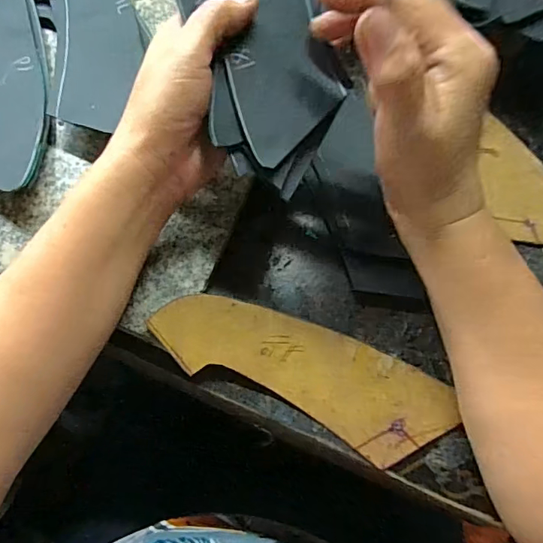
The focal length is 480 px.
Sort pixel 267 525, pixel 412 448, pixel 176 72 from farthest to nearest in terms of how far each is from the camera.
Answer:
pixel 267 525 → pixel 412 448 → pixel 176 72

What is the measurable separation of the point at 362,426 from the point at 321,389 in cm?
3.2

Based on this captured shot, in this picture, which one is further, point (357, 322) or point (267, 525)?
point (267, 525)

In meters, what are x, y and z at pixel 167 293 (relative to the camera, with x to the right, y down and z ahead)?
(-0.069, 0.015, 0.296)

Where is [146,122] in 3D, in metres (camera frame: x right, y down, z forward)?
(-0.068, -0.077, 0.246)

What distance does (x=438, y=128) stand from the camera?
241 mm

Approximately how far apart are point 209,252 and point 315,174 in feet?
0.331

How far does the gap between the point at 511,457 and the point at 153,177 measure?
0.241 meters

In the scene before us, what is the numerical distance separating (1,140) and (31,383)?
0.173 meters

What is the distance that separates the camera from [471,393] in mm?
287

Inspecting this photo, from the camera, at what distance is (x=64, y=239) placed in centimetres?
23.6

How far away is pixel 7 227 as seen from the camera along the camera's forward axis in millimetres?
293

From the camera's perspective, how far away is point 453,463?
0.302 m

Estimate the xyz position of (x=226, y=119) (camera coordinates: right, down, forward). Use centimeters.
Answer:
(-2.8, -8.2, 26.7)

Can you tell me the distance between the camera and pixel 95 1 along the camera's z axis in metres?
0.340

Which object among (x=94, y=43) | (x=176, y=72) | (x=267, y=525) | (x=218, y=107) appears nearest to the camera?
(x=176, y=72)

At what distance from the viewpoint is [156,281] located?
297mm

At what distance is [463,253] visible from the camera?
0.891ft

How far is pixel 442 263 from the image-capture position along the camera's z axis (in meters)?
0.278

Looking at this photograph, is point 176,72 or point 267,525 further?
point 267,525

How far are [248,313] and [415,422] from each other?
120 mm

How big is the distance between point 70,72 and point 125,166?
0.416 feet

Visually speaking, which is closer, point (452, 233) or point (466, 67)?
point (466, 67)
